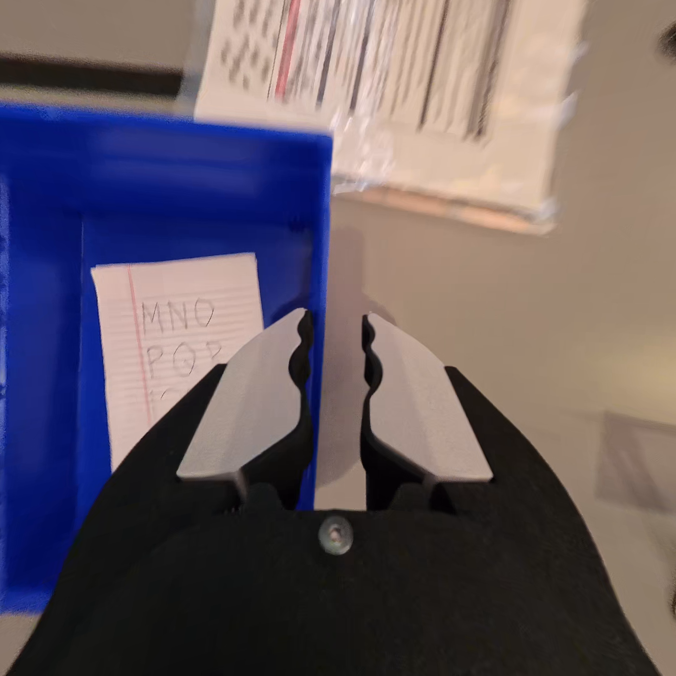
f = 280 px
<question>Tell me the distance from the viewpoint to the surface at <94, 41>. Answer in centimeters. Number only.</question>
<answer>21.9</answer>
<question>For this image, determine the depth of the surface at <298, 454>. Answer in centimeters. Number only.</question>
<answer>7.1</answer>
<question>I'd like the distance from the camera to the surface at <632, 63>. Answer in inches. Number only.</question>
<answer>9.8</answer>
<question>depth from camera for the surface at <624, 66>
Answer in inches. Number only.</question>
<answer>9.7</answer>
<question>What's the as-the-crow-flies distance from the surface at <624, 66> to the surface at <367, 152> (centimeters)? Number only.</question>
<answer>24.1</answer>
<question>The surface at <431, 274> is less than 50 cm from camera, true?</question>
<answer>yes</answer>
